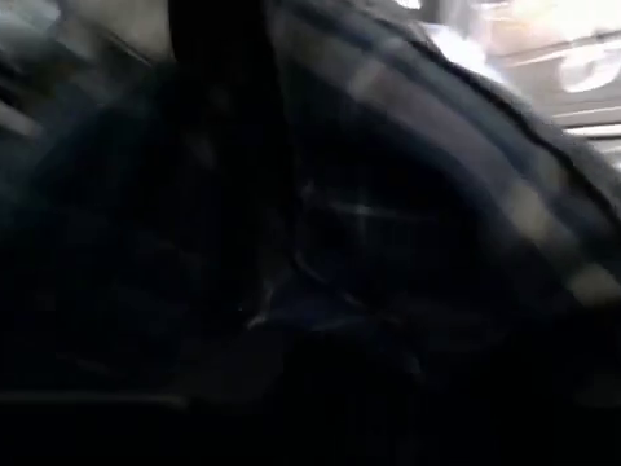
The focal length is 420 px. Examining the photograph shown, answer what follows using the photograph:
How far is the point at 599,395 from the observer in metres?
0.05

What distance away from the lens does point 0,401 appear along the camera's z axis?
39mm

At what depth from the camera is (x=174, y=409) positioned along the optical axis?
40 millimetres

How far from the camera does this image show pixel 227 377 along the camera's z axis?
0.210 ft

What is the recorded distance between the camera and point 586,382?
0.191 feet
